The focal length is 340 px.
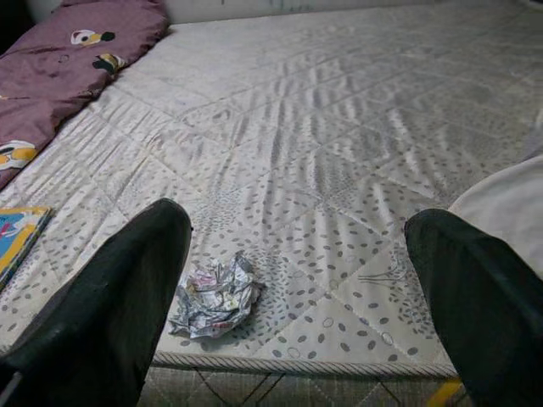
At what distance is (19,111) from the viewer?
698 millimetres

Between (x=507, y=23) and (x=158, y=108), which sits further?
(x=507, y=23)

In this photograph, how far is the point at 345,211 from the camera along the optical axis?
0.410 m

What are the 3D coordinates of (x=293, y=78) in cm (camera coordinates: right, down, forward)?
(4.8, -27.5, 77.1)

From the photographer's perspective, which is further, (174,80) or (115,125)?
(174,80)

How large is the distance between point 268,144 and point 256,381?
362mm

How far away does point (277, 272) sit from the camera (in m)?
0.350

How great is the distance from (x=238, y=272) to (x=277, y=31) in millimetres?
981

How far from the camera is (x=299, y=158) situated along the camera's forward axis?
1.679 ft

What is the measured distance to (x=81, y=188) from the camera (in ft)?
1.680

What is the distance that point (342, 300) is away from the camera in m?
0.317

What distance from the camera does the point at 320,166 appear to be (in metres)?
0.489

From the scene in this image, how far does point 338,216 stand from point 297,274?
0.096 m

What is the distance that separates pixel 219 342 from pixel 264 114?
443 millimetres

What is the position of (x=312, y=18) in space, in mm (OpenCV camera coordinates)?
(142, -634, 1190)

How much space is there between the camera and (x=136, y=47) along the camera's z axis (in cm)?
102.0

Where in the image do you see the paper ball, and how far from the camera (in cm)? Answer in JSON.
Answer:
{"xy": [215, 297], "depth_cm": 31.2}

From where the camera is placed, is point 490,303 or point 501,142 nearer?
point 490,303
